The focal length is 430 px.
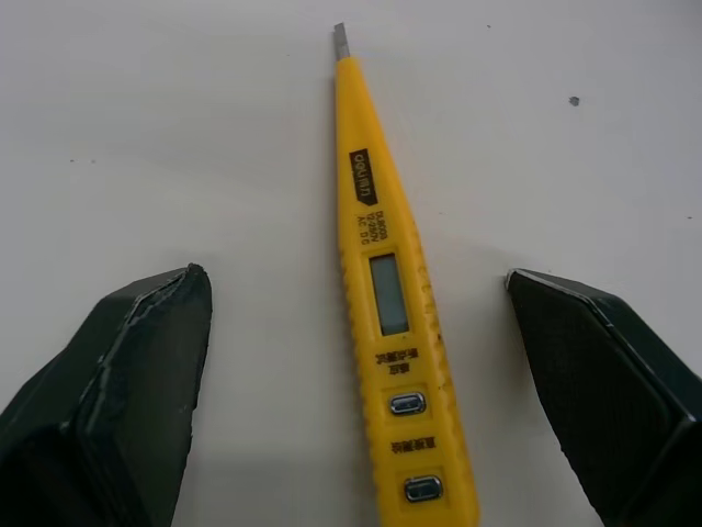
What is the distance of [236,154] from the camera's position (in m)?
0.118

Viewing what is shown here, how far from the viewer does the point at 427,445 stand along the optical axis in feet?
0.266

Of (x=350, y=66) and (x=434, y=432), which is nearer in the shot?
(x=434, y=432)

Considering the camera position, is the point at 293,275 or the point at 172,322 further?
the point at 293,275

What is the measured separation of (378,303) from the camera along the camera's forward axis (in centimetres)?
9.2

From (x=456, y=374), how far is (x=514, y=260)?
0.104 ft

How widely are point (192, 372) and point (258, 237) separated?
0.125 ft

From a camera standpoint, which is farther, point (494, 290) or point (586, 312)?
point (494, 290)

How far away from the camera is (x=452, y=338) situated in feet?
0.319

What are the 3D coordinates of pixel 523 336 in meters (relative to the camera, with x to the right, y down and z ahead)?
(0.039, 0.017, 0.096)

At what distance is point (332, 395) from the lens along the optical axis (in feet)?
0.306

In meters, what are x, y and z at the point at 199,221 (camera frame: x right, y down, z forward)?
(-0.040, -0.011, 0.111)

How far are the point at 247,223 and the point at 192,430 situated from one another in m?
0.050

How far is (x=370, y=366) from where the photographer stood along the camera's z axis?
0.088 meters

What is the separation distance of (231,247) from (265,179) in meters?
0.021

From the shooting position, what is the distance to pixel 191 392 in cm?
8.2

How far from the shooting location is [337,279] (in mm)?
103

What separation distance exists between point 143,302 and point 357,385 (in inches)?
1.87

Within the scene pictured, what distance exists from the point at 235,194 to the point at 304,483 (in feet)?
0.234

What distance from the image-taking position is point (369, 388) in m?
0.087

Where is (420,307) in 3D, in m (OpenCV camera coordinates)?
(0.014, 0.010, 0.090)
